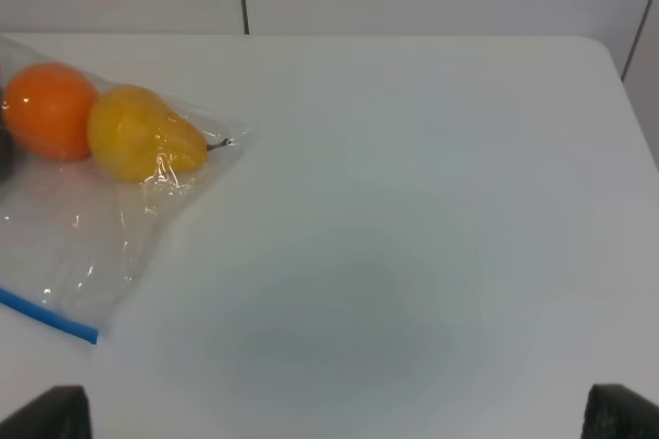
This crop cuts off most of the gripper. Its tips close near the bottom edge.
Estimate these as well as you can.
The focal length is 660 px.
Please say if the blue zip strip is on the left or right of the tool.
Left.
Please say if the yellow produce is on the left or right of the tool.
Left.
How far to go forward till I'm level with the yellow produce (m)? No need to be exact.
0.39 meters.
